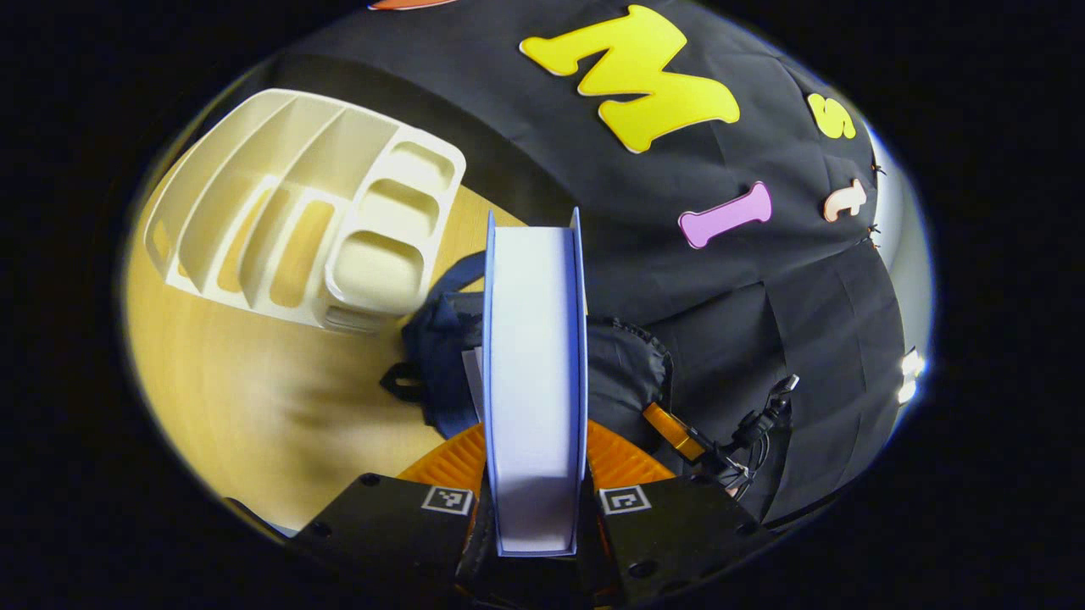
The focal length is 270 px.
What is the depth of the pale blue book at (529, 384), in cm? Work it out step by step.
Real size: about 4.3 cm
Edges: (482, 385), (587, 383)
Apparent size = sqrt((587 - 482)^2 + (385 - 383)^2) = 105 px
Depth = focal length * real size / apparent size = 270 * 4.3 / 105 = 11.1 cm
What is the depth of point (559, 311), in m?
0.113
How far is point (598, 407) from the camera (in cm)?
34.3
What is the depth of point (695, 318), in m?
0.749
